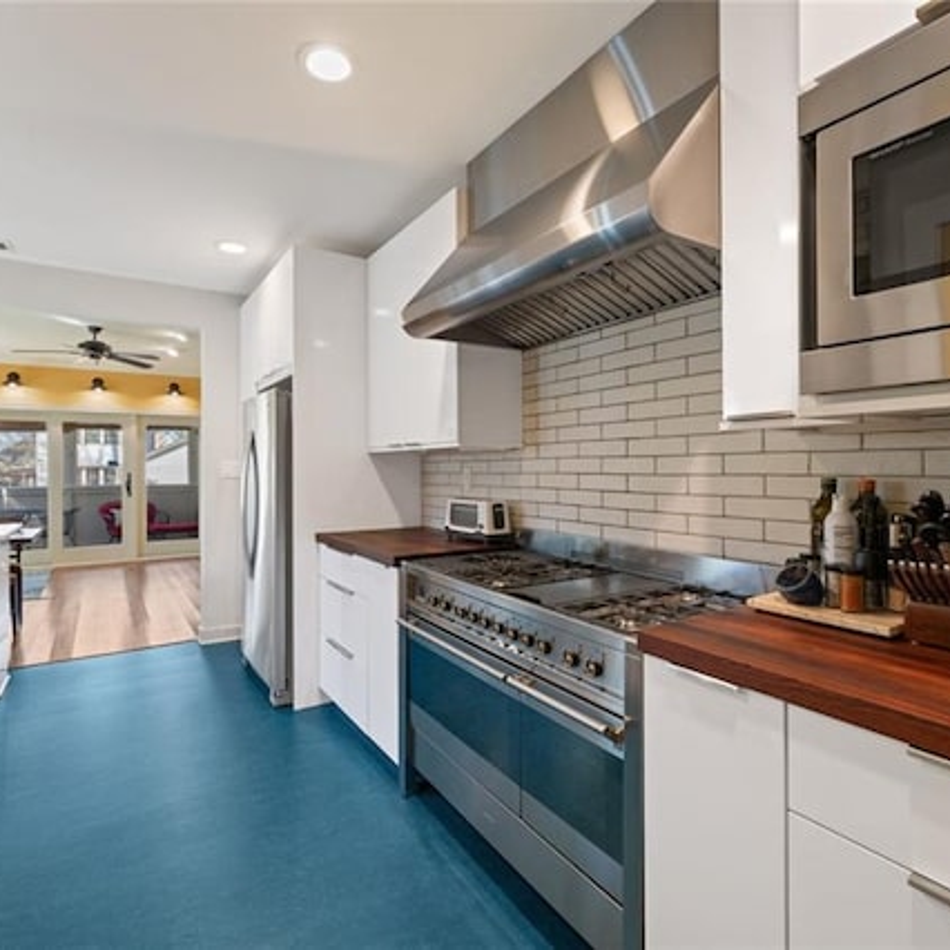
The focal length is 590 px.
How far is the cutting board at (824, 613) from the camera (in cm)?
127.1
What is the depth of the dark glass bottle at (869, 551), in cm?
135.1
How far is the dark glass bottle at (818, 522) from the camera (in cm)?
147.9
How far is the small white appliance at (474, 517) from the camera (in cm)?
273.4
